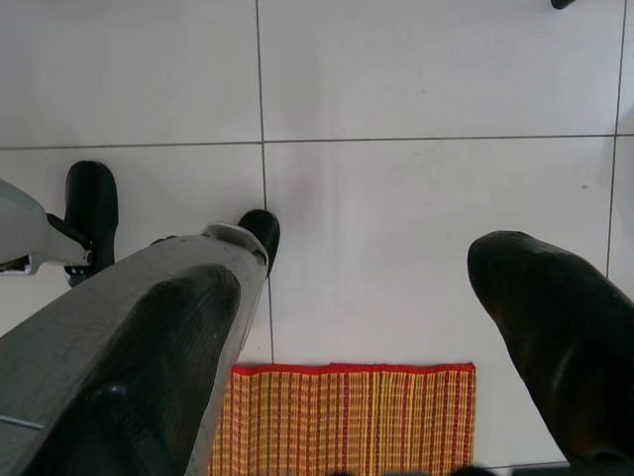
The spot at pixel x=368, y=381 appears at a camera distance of 26.3 inches.
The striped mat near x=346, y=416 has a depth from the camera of 26.3 inches.
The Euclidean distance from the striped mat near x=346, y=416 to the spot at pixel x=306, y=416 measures 2.6 inches.
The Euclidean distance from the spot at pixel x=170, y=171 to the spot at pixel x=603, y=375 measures 24.2 inches.
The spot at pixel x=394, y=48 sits 23.0 inches from the camera.
